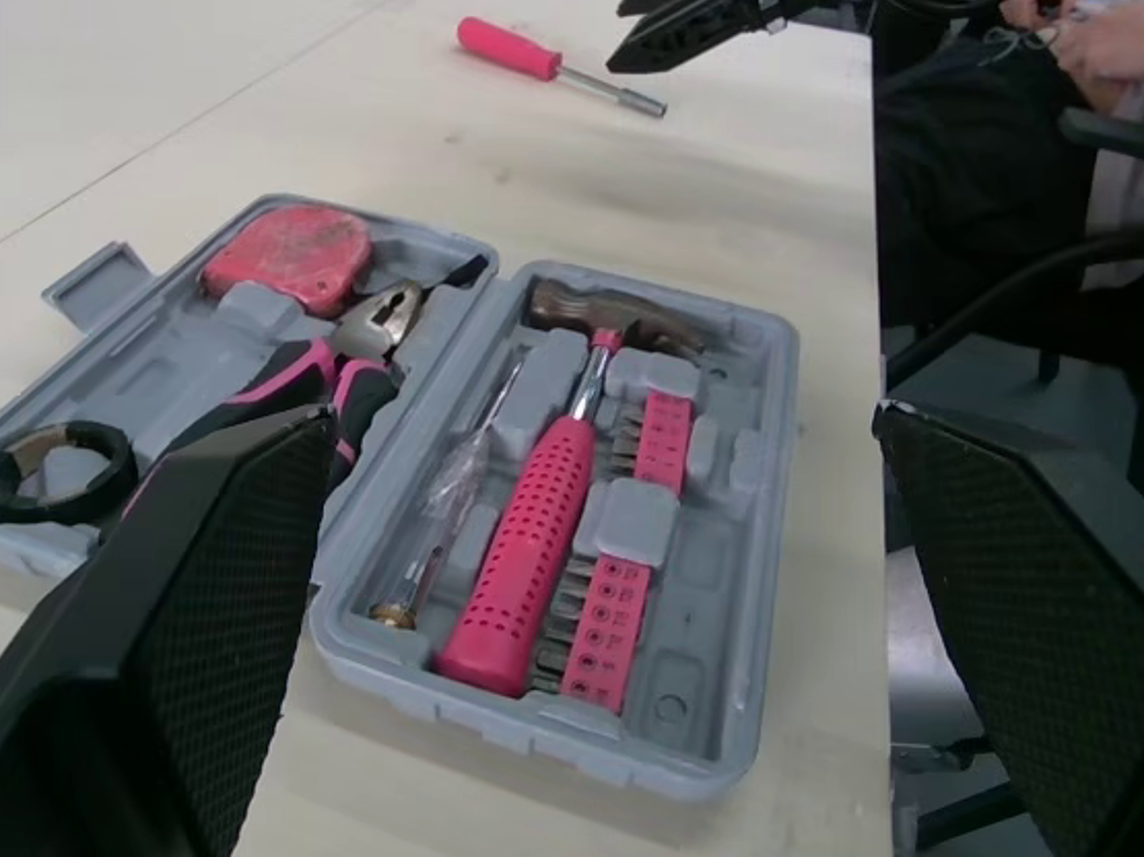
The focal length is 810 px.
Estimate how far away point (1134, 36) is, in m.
0.77
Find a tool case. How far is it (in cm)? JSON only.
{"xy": [165, 351], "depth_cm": 30.3}
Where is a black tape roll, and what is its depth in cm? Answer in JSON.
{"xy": [15, 464], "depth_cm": 25.3}
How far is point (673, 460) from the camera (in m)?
0.27
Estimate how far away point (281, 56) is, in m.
0.57
